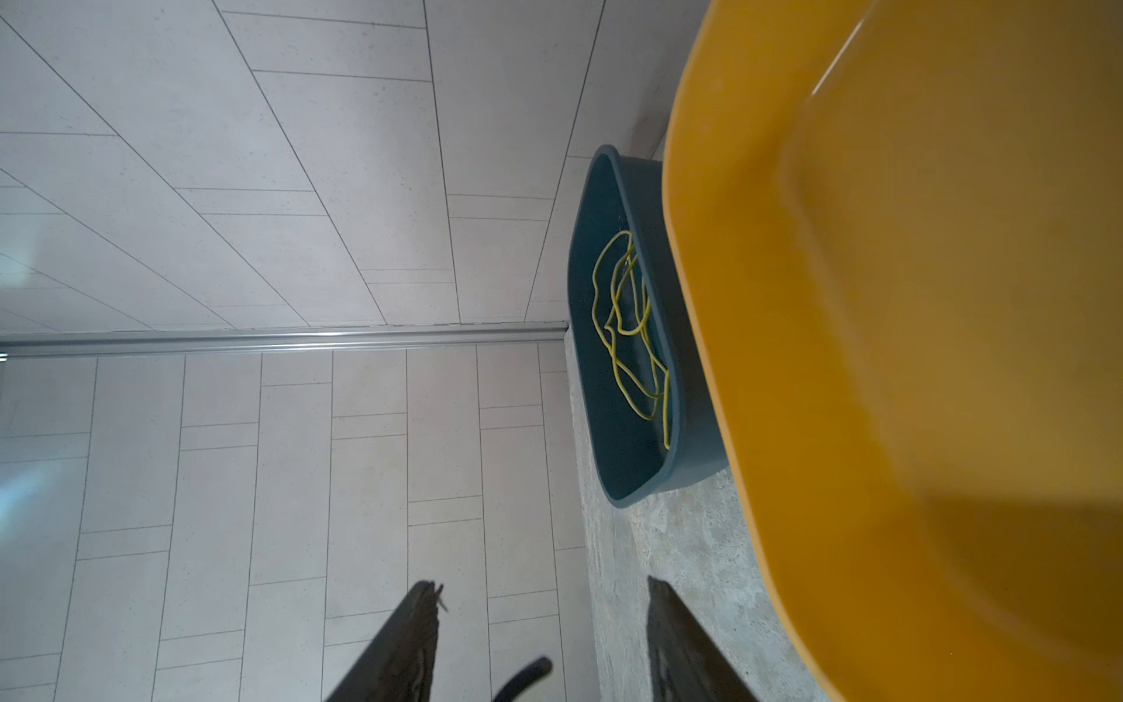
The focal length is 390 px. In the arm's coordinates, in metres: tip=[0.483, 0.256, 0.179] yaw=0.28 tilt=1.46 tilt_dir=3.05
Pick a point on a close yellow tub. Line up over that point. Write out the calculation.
Close yellow tub: at (911, 364)
Spot straight below the gripper: (1053, 559)
Offset right in the image ≈ -0.040 m
Offset up in the image ≈ 0.050 m
Image right, in the arm's axes = (cos(yaw), sin(yaw)) = (cos(0.28), sin(0.28)) = (0.961, 0.276)
Image up, in the arm's axes = (-sin(yaw), cos(yaw)) = (-0.276, 0.961)
Move = offset right × image right + offset up × image up = -0.040 × (0.961, 0.276) + 0.050 × (-0.276, 0.961) = (-0.052, 0.037) m
Target = tip + move = (0.483, 0.256) + (-0.052, 0.037) = (0.431, 0.293) m
Length of the move = √((-0.052)² + 0.037²) = 0.064 m
Lined up to begin with (within 0.02 m)? 0.064 ≥ 0.02, so no
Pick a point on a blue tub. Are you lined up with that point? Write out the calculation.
Blue tub: at (613, 463)
Spot straight below the gripper: (1053, 559)
Offset right in the image ≈ -0.232 m
Offset up in the image ≈ -0.041 m, ignoring height (the point only appears above the landing spot because of the viewpoint)
Image right, in the arm's axes = (cos(yaw), sin(yaw)) = (cos(0.28), sin(0.28)) = (0.961, 0.276)
Image up, in the arm's axes = (-sin(yaw), cos(yaw)) = (-0.276, 0.961)
Move = offset right × image right + offset up × image up = -0.232 × (0.961, 0.276) + (-0.041) × (-0.276, 0.961) = (-0.212, -0.103) m
Target = tip + move = (0.483, 0.256) + (-0.212, -0.103) = (0.271, 0.153) m
Length of the move = √((-0.212)² + (-0.103)²) = 0.236 m
Lined up (within 0.02 m)? 0.236 ≥ 0.02, so no
